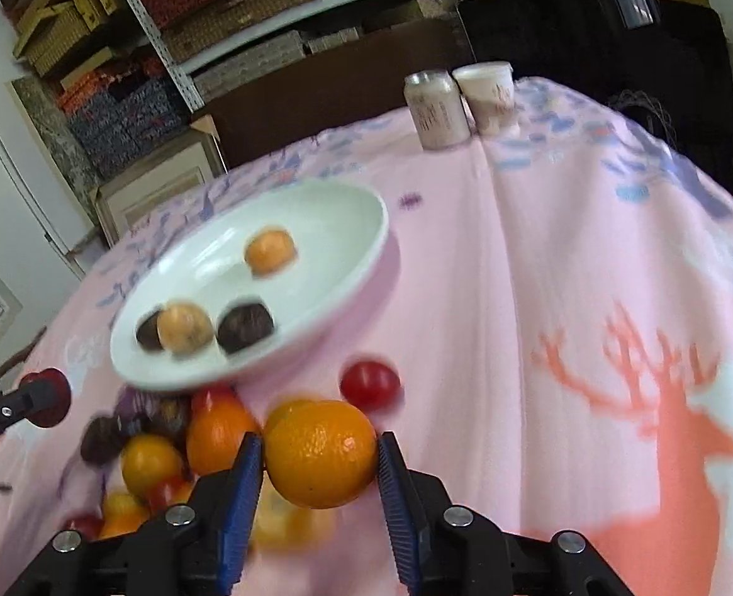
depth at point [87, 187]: 131.2 cm
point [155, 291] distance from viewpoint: 34.8 cm
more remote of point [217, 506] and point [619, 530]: Point [619, 530]
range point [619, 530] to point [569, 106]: 49.1 cm
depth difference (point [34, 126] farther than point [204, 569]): 97.6 cm
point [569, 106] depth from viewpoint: 41.6 cm
